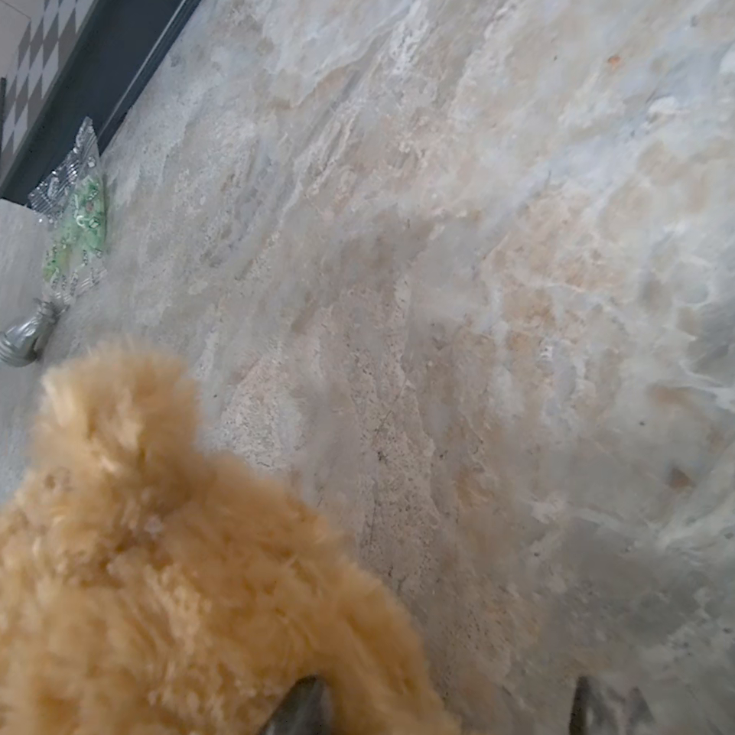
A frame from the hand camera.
[request] Is the fluffy tan teddy bear positioned less than 0.04 m from the arm's fingertips? Yes or no?
[reply] No
